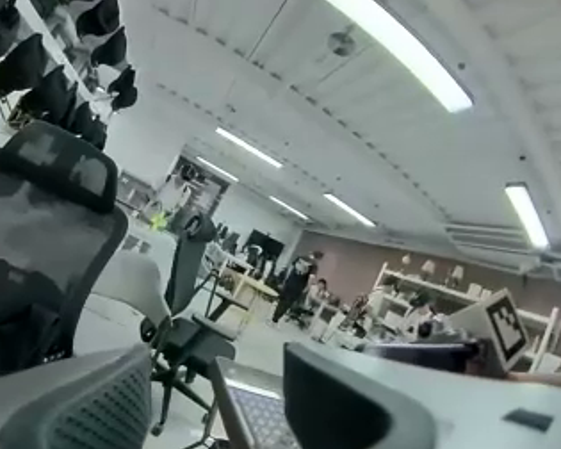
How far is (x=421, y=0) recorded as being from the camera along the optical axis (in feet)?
4.074

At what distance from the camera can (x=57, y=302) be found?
0.602m

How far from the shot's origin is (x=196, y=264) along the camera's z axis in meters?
1.687

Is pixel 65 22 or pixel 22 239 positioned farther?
pixel 65 22

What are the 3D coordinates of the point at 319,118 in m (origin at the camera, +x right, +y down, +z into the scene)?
(0.508, -1.283, 3.191)

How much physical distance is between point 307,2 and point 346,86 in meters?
1.013

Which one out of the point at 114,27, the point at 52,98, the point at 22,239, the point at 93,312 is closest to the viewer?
the point at 22,239

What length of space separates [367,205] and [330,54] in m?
3.220

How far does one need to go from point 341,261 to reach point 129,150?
4546mm

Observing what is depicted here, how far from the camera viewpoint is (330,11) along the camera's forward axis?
1787 mm

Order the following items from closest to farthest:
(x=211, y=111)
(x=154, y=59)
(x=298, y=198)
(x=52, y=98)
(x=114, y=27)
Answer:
(x=52, y=98)
(x=114, y=27)
(x=154, y=59)
(x=211, y=111)
(x=298, y=198)

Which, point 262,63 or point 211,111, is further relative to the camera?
point 211,111

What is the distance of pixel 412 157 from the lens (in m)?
3.332

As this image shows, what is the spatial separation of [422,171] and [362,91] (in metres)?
1.534

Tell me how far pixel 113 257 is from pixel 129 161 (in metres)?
3.637

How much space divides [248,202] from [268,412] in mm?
4259

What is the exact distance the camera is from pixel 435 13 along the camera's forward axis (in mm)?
1289

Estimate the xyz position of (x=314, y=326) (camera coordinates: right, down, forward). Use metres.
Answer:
(0.705, 2.006, 5.212)

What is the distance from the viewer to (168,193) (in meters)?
3.041

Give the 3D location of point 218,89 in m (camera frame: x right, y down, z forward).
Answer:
(-0.864, -2.011, 3.630)

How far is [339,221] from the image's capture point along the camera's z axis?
521.5 cm

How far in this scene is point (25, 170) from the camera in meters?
0.501

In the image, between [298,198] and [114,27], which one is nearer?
[114,27]
